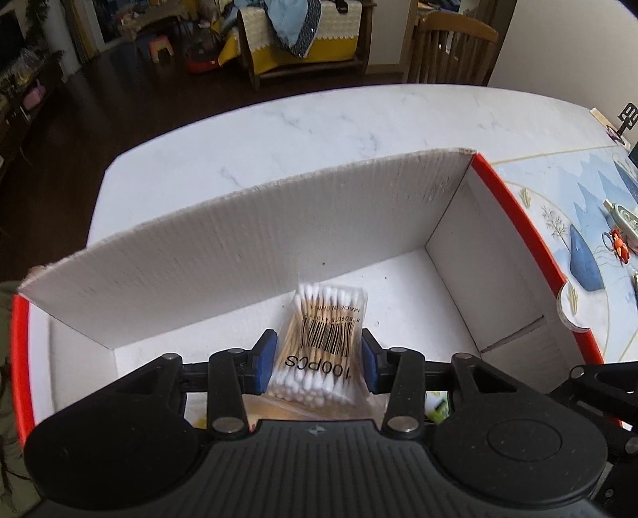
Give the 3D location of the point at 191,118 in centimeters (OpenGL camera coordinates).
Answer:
(-72.1, 85.6, -147.1)

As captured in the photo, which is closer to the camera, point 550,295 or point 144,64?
point 550,295

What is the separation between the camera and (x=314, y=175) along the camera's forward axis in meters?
0.133

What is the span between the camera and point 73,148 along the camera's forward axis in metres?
1.423

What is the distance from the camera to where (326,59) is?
4.859 ft

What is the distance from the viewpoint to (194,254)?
0.145 m

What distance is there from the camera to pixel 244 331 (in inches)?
8.10

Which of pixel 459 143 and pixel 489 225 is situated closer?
pixel 489 225

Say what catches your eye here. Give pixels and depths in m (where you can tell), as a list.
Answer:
- white marble table (319, 120): 0.326 m
- white cardboard box (239, 247): 0.155 m
- wooden chair (451, 48)
- blue patterned mat (578, 223)
- red keychain charm (620, 245)
- small tin (626, 219)

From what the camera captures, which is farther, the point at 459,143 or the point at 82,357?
the point at 459,143

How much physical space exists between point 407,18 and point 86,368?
90.62 inches

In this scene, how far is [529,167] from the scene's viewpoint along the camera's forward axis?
1.032ft

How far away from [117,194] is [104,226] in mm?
44

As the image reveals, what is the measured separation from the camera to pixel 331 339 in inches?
5.84

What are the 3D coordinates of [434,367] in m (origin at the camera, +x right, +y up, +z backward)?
(0.041, -0.035, -0.094)

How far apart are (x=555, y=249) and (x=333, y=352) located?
286mm

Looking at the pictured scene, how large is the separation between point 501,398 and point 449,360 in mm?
150

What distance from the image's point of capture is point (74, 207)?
1.172 meters
